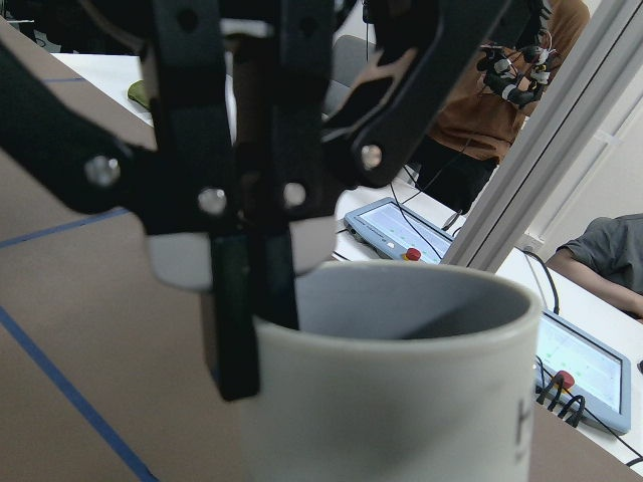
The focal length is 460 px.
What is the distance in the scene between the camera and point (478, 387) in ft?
0.35

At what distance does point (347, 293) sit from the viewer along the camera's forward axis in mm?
173

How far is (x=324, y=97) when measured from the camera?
107 mm

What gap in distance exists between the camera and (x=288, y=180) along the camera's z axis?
111 mm

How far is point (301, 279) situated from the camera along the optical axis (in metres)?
0.17

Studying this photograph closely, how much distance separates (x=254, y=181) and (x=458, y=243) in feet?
1.56

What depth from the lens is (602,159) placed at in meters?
2.13

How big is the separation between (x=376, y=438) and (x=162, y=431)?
0.35 m

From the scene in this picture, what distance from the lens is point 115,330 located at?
46.3 centimetres

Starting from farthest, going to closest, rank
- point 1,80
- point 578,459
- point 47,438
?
1. point 578,459
2. point 47,438
3. point 1,80

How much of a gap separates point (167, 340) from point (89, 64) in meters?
1.07

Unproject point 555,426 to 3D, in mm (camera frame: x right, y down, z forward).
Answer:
(285, 229, 568)

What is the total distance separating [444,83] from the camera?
0.11 m

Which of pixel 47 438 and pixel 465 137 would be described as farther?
pixel 465 137

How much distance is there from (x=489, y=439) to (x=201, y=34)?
4.31 inches

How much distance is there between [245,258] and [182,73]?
0.04 metres

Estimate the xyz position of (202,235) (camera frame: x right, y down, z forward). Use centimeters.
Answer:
(-2.8, -0.1, 10.8)

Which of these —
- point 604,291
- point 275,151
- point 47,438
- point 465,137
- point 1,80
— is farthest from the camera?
point 465,137

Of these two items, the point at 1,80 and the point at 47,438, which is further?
the point at 47,438

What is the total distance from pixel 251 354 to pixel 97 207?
51mm

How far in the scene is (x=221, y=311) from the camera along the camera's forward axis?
0.374 feet

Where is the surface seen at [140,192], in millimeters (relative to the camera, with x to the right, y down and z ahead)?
(-40, -10, 101)

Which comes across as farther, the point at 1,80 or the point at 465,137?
the point at 465,137
